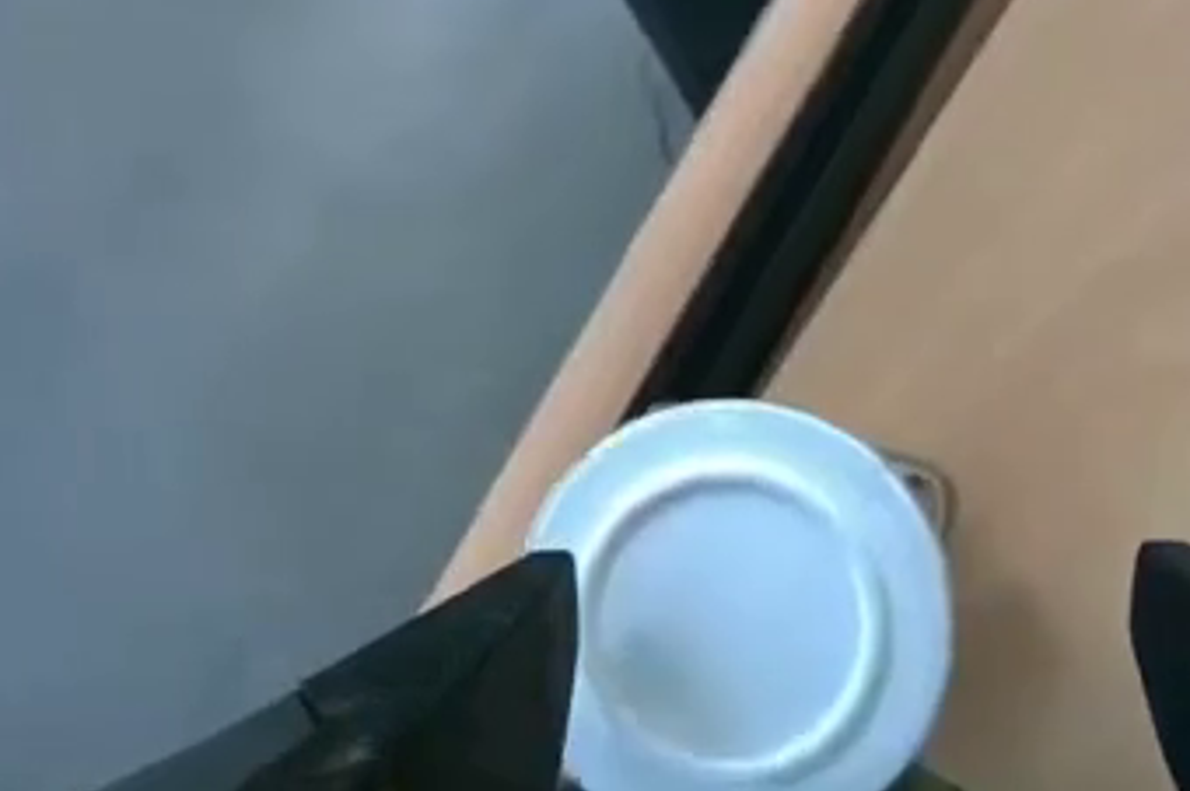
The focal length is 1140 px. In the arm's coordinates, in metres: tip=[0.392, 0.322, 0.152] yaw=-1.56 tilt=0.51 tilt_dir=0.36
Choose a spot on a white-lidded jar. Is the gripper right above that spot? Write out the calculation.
White-lidded jar: pixel (747, 624)
Going straight down, the gripper lands at: (862, 591)
Error right in the picture ≈ -0.011 m
Error up in the picture ≈ -0.004 m
Picture right, in the arm's axes = (cos(yaw), sin(yaw)) = (cos(-1.56), sin(-1.56)) = (0.011, -1.000)
Picture up, in the arm's axes = (-sin(yaw), cos(yaw)) = (1.000, 0.011)
Move = error right * picture right + error up * picture up = -0.011 * (0.011, -1.000) + (-0.004) * (1.000, 0.011) = (-0.004, 0.011) m
Target = tip + move = (0.392, 0.322) + (-0.004, 0.011) = (0.388, 0.333) m
Distance to move = sqrt((-0.004)^2 + 0.011^2) = 0.012 m
Lined up (within 0.02 m)? 0.012 < 0.02, so yes
